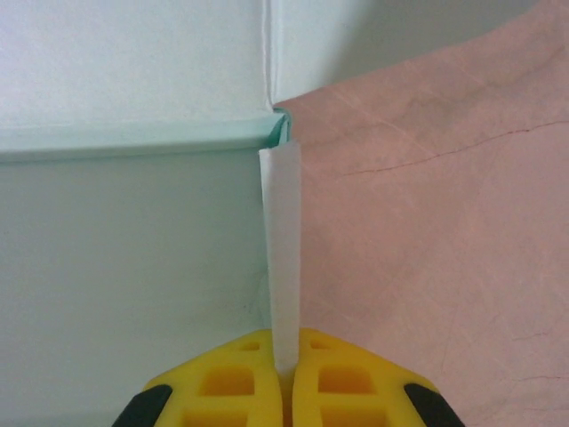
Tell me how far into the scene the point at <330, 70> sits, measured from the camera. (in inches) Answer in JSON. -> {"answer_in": 4.0}
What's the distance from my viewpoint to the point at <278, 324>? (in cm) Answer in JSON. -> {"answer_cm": 7.3}
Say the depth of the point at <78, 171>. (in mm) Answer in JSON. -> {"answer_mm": 99}
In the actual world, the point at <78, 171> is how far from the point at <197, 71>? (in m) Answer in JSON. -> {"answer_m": 0.044}
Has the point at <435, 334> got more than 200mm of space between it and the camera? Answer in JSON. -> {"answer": false}
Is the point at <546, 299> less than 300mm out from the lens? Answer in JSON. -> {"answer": true}
